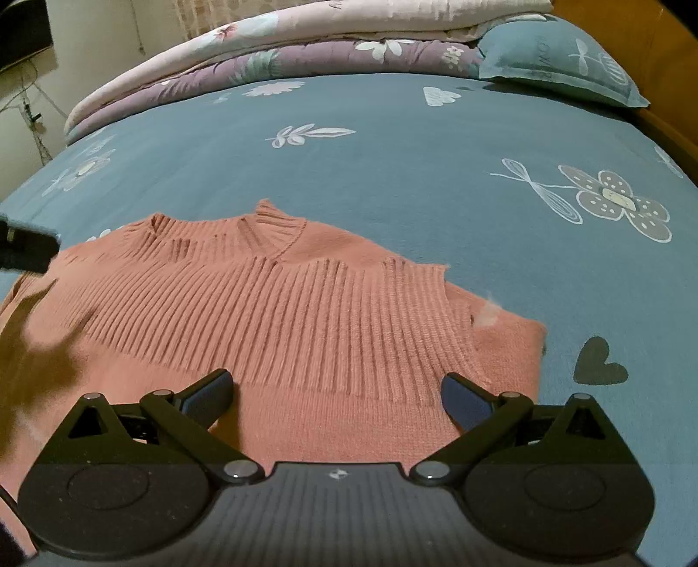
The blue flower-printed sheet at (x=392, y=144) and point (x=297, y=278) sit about 246 mm from each other.
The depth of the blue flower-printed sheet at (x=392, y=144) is 348 mm.
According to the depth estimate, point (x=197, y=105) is 666 mm from the camera.
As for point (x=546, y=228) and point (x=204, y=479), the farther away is point (x=546, y=228).
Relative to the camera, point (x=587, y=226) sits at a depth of 226 mm.
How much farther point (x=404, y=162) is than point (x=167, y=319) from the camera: 135 mm.
